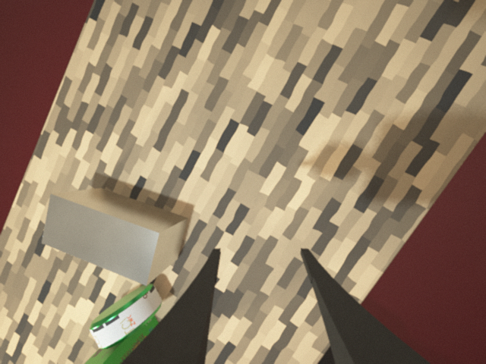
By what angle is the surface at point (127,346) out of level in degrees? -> 90 deg
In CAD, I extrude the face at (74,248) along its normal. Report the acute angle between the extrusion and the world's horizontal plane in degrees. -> 90 deg
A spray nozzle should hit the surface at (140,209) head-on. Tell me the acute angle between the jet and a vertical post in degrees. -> 90 deg
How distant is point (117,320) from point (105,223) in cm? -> 12cm
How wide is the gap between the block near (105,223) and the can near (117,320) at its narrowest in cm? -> 3cm
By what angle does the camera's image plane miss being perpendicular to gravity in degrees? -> 11 deg
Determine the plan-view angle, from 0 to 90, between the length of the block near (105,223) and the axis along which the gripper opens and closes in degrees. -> 16 deg
